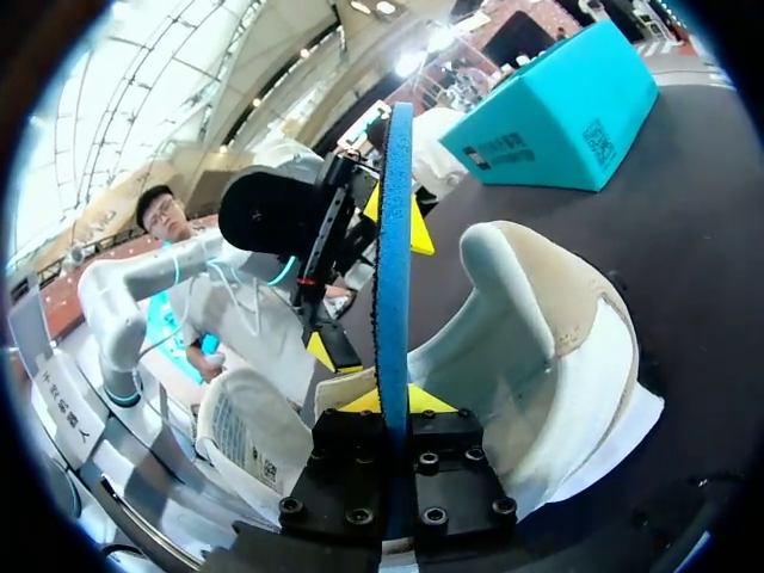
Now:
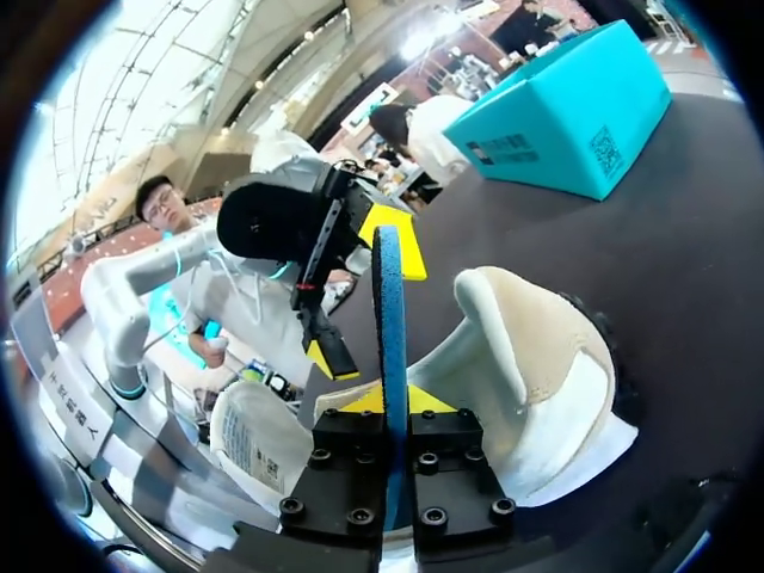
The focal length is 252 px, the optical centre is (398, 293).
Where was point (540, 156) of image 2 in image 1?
[535, 155]
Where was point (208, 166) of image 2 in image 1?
[206, 183]
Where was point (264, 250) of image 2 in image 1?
[265, 244]
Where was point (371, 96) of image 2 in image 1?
[367, 113]
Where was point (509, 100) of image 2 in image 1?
[503, 99]
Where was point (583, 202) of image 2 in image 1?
[580, 195]
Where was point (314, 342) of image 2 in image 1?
[315, 334]
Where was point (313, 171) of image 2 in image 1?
[314, 169]
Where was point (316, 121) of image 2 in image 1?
[313, 139]
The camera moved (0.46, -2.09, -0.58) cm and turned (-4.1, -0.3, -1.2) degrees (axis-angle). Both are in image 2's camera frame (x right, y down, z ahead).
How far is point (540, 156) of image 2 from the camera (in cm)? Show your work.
Same point in image 1: (535, 155)
Lens distortion: too large to triangulate
Depth by eye ≈ 23.0 cm
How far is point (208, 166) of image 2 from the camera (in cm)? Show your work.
Same point in image 1: (206, 183)
Lens distortion: too large to triangulate
Depth by eye ≈ 399.5 cm
